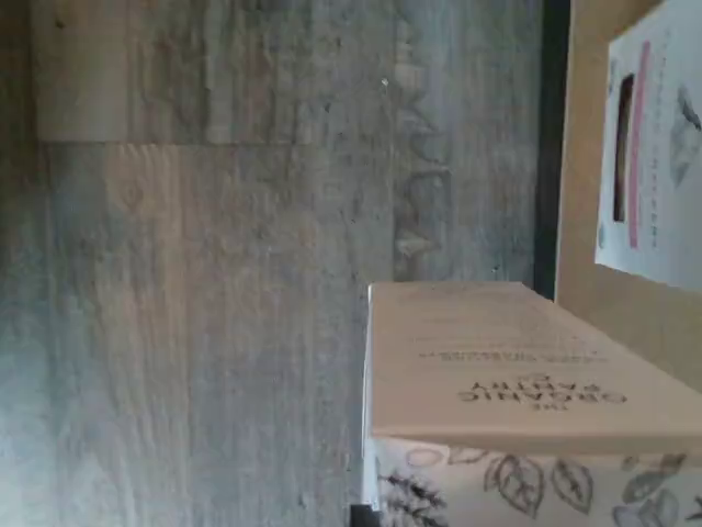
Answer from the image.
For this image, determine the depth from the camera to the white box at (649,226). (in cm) About 29.2 cm
